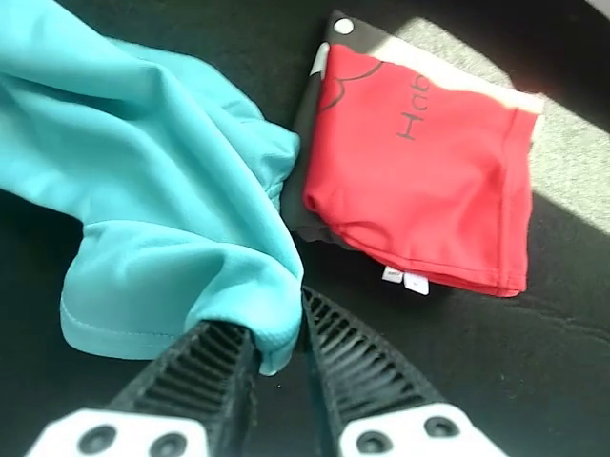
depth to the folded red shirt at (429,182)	27.0 centimetres
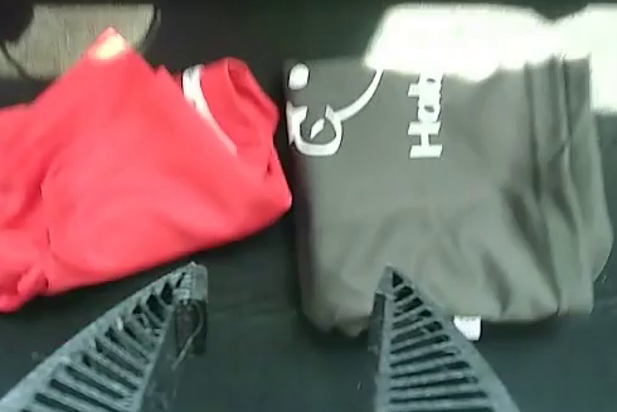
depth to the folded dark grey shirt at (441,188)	32.7 centimetres
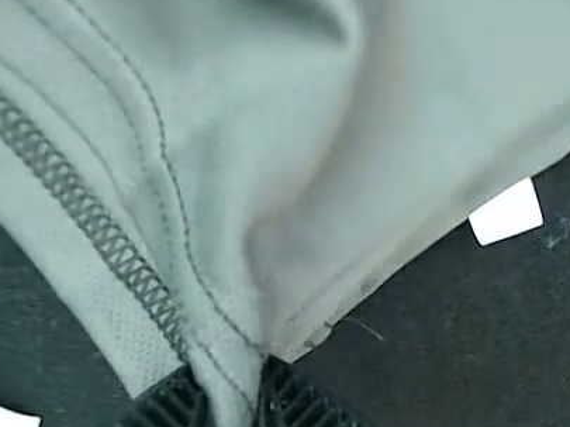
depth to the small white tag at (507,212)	15.1 centimetres
